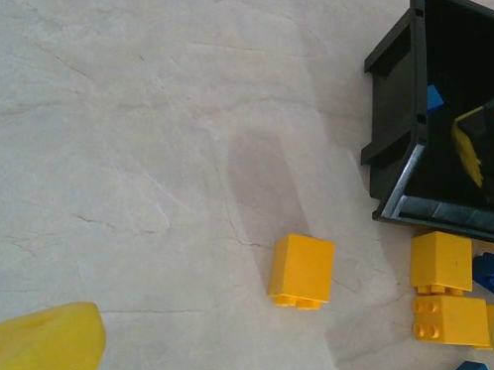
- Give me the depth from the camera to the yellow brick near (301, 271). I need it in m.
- about 0.242 meters
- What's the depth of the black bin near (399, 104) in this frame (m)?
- about 0.286 meters
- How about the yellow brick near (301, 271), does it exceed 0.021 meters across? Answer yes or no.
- yes
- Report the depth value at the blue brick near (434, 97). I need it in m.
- about 0.325 meters
